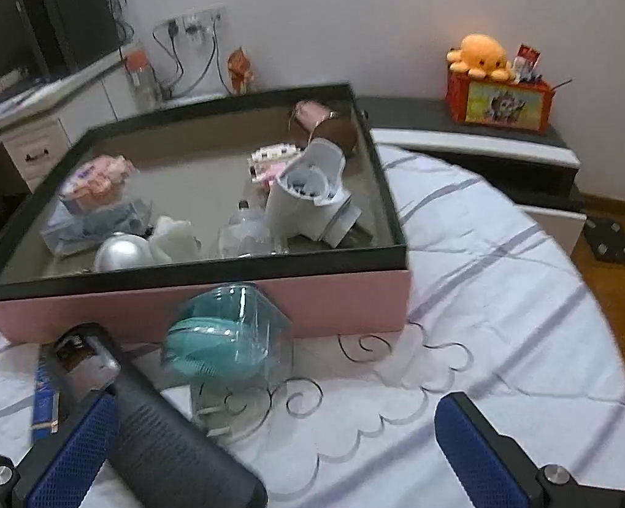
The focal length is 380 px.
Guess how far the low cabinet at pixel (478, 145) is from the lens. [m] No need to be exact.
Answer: 0.97
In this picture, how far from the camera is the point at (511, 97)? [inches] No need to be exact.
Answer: 38
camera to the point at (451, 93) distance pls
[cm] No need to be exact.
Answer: 111
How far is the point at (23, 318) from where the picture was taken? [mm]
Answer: 191
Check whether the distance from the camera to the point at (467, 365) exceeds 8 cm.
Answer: Yes.
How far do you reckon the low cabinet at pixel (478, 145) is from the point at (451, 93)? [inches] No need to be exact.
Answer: 10
